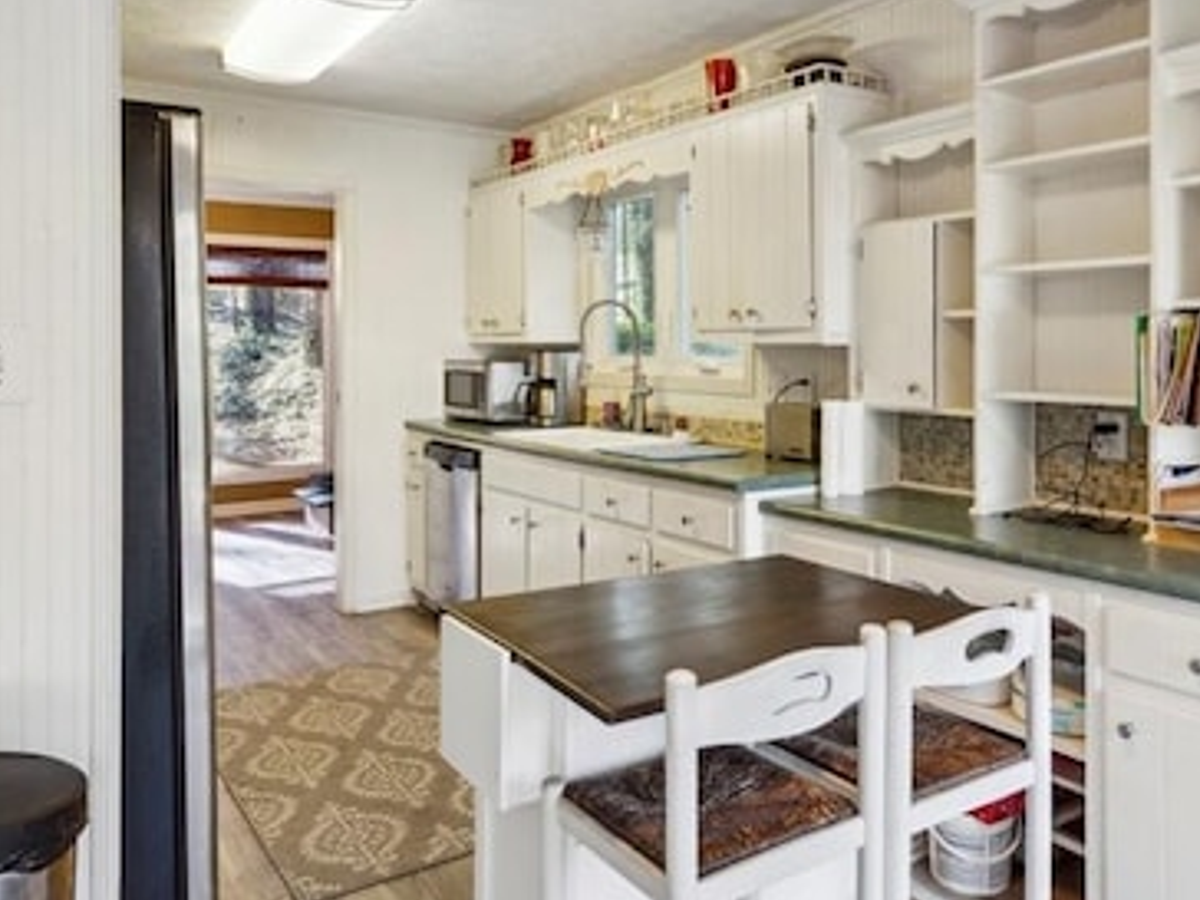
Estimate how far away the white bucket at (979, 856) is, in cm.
251.0
